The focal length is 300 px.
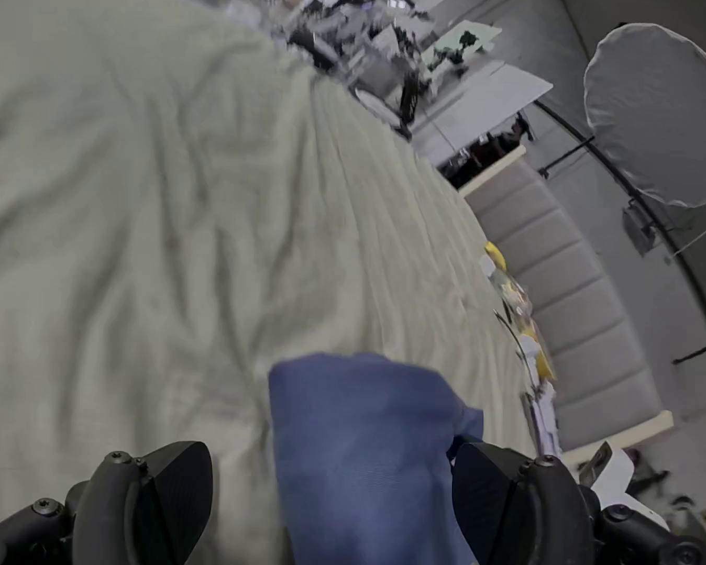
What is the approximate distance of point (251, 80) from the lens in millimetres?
363

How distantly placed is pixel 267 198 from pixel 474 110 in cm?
330.5

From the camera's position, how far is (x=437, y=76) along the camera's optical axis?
2.243 m

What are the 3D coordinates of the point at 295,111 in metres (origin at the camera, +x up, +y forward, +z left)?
(0.257, 0.398, 0.081)

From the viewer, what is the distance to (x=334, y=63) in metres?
3.142

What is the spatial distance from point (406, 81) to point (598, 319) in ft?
8.830

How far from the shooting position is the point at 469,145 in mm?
2573

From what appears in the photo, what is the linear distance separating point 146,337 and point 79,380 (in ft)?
0.123

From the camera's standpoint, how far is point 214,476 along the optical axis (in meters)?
0.102

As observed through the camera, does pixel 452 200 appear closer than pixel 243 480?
No

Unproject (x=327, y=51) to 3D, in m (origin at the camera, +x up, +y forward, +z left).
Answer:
(2.885, 3.000, 0.269)

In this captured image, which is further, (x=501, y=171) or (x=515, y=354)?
(x=501, y=171)

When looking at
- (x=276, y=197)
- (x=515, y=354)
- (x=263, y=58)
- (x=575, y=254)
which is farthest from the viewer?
(x=575, y=254)

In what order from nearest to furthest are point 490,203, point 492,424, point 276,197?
point 276,197, point 492,424, point 490,203

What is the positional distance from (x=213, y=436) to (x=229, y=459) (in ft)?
0.044

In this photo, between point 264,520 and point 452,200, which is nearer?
point 264,520

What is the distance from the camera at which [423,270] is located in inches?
16.47

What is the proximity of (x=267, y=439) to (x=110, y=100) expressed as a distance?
0.271 metres

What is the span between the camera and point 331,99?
0.616 meters

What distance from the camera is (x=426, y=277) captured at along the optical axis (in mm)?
411

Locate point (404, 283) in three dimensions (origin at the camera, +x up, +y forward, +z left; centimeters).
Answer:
(-0.1, 34.3, -5.9)

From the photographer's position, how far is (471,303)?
531 millimetres

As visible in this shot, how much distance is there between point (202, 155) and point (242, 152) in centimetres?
4.7
